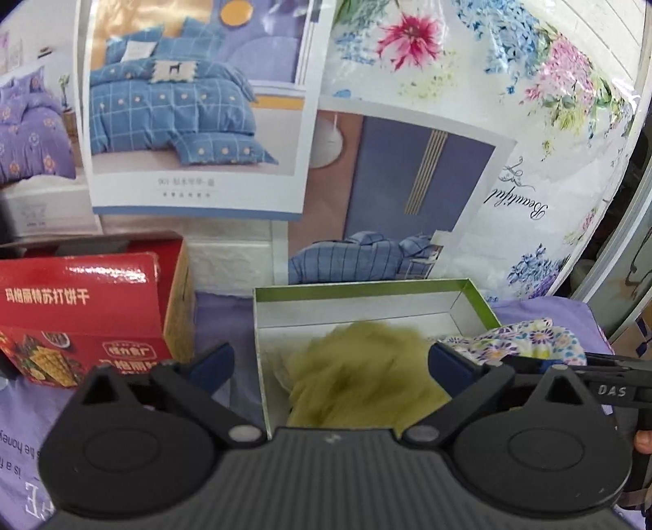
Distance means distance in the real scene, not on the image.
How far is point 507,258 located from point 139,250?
0.454 metres

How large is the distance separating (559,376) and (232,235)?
0.990 ft

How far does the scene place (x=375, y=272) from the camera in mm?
360

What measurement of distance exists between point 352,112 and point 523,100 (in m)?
0.189

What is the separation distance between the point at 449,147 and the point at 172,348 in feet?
0.932

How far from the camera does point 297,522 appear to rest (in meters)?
0.036

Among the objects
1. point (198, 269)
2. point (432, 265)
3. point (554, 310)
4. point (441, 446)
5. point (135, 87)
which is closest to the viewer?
point (441, 446)

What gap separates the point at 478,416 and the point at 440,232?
27.1 cm

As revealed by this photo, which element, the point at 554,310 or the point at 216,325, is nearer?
the point at 216,325

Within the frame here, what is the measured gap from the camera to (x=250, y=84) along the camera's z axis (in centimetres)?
19.1

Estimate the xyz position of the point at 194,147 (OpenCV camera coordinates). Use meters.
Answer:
(-0.113, -0.100, 0.211)

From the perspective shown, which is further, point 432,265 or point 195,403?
point 432,265

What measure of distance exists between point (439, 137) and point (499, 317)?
324 millimetres

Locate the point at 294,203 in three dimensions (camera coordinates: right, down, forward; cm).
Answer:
(-3.4, -5.8, 25.2)

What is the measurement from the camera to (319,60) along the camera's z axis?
188 mm

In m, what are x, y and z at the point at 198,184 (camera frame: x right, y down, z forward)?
(-0.115, -0.073, 0.228)

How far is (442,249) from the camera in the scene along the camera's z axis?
0.338 metres

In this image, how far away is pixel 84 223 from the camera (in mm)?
234

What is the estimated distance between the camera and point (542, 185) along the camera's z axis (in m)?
0.310

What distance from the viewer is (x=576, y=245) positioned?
0.401 m

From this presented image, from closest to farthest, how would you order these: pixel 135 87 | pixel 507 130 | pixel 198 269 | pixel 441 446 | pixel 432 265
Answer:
pixel 441 446, pixel 135 87, pixel 507 130, pixel 198 269, pixel 432 265

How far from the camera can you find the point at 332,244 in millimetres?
328

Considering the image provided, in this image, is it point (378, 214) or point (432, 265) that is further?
point (432, 265)
